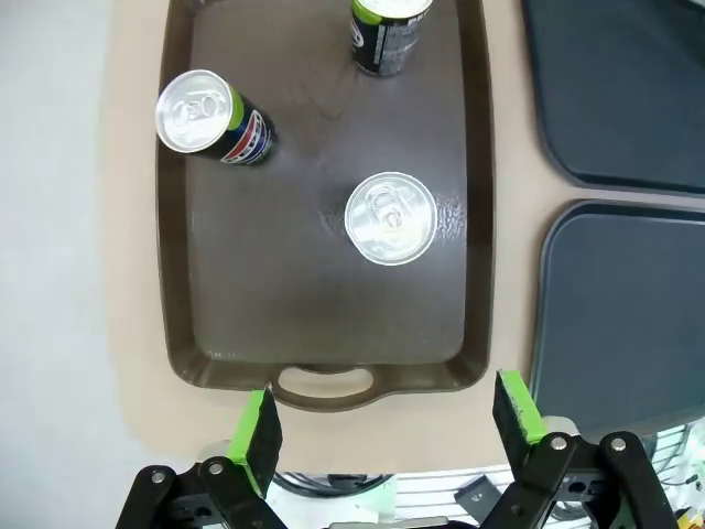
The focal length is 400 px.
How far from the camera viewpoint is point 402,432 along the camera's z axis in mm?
374

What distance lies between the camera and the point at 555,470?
81 mm

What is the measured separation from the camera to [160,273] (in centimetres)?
31.8

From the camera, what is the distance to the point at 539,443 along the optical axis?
92 millimetres

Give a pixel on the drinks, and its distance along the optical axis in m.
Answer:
(388, 216), 0.215 m

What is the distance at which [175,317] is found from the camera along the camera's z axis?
0.334 m

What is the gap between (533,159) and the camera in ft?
1.066

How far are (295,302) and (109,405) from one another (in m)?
0.259

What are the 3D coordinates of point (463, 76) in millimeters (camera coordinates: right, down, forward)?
(90, -183, 308)

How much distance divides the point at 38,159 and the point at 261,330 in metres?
0.322

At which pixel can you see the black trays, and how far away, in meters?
[617,320], 0.351 meters

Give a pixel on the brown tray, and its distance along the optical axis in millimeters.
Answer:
(332, 388), 352 millimeters

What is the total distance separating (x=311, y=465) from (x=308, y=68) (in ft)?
1.257

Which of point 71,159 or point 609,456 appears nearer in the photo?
point 609,456

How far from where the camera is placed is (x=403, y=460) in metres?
0.381

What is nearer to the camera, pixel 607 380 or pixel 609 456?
pixel 609 456

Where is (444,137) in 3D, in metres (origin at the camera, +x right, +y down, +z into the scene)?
(0.072, -0.126, 0.319)

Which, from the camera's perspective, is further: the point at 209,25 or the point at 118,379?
the point at 118,379

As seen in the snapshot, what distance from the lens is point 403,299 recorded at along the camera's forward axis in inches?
13.61

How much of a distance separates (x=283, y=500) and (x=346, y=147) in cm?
46.9
